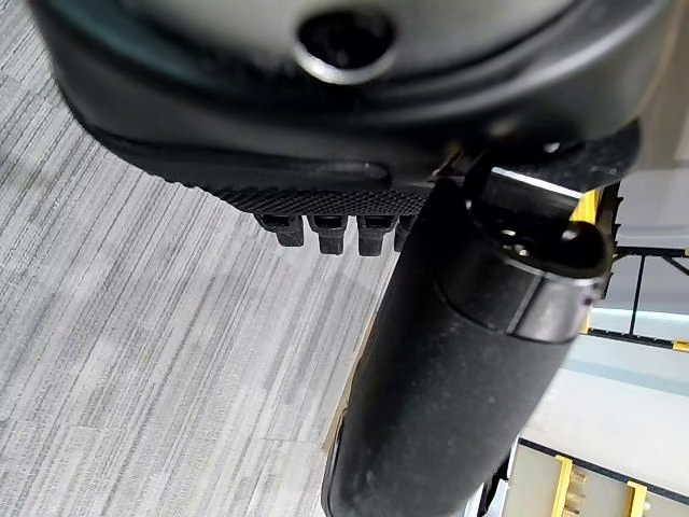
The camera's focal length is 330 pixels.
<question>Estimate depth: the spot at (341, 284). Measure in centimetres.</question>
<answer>I'd say 107.2 centimetres.</answer>
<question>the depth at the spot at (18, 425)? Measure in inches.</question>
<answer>19.4 inches or so.</answer>
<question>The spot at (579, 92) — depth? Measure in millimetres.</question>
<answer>Roughly 49 millimetres from the viewpoint.</answer>
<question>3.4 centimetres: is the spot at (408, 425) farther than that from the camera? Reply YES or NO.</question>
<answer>YES</answer>
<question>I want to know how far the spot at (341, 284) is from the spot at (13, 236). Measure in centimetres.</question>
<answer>Looks like 75.6 centimetres.</answer>
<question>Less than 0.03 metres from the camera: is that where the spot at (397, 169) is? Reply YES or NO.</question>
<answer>NO</answer>
